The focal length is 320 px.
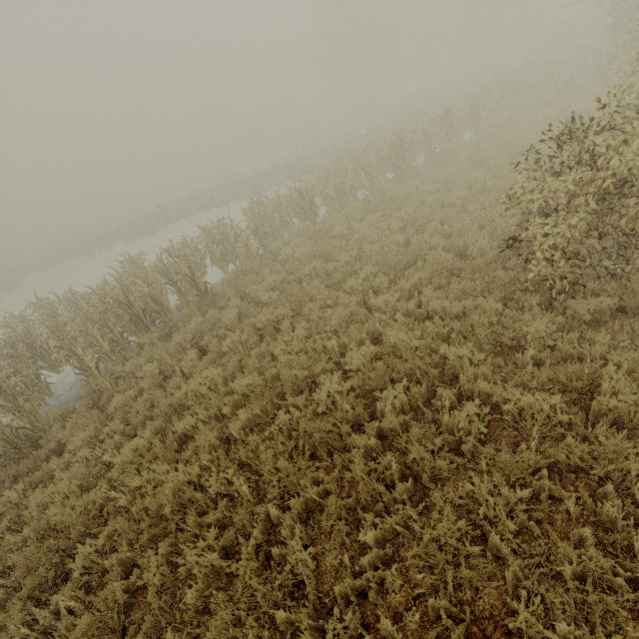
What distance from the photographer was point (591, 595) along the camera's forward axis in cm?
237

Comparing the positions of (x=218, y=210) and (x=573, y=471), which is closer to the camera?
(x=573, y=471)

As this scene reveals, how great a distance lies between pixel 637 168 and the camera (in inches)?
157

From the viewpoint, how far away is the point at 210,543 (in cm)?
403

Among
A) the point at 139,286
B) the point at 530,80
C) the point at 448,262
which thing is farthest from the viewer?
the point at 530,80

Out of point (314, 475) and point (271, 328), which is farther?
point (271, 328)

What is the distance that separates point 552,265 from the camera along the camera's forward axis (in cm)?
468

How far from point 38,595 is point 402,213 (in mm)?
10915

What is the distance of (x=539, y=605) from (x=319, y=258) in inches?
336

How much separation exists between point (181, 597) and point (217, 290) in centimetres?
782

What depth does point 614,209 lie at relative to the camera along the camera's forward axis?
4500 mm

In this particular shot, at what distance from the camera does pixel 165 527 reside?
449cm

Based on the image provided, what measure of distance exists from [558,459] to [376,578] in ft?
7.40

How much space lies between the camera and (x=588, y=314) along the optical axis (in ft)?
14.5

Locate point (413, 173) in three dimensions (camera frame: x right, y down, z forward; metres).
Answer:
(3.87, -5.99, 13.09)

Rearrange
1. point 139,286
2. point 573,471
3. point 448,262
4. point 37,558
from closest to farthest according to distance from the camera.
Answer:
point 573,471 → point 37,558 → point 448,262 → point 139,286

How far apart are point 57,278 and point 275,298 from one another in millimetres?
32136

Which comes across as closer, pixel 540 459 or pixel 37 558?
pixel 540 459

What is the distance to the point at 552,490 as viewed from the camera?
10.7 ft
